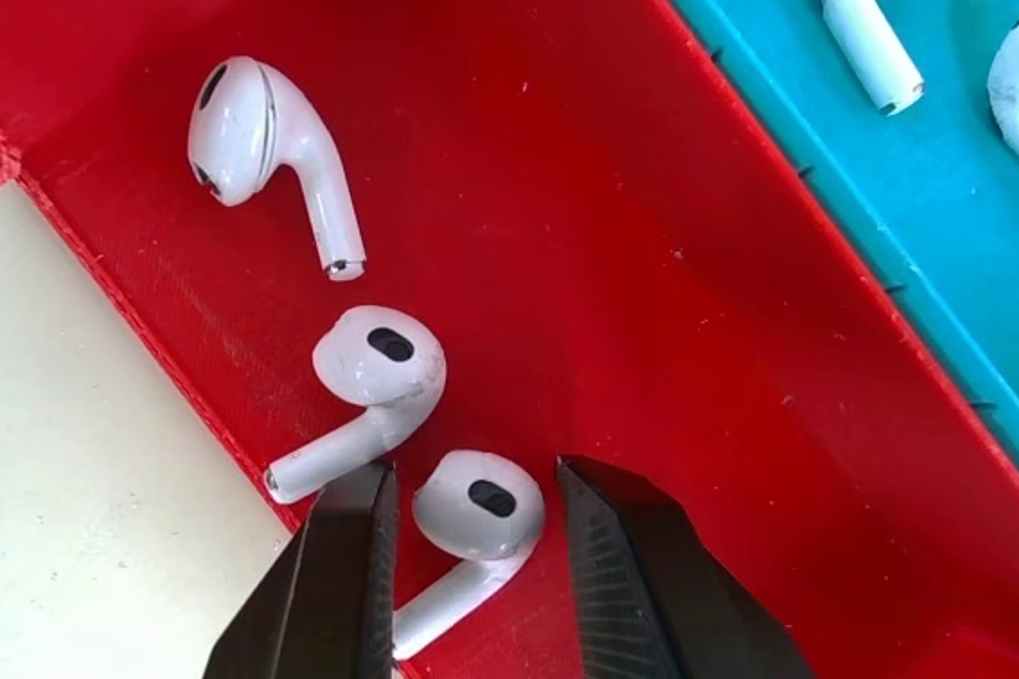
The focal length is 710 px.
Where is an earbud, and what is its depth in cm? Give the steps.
Pixel: (256, 123)
Opposite edges: (198, 101), (353, 209)
Span in pixels = sqrt((353 - 198)**2 + (209 - 101)**2) = 189 px
Real span ~ 2.5 cm
Distance from the camera = focal length * real span / span in pixels = 710 * 2.5 / 189 = 9.4 cm
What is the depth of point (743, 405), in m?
0.110
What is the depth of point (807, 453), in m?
0.110
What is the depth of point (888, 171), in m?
0.119
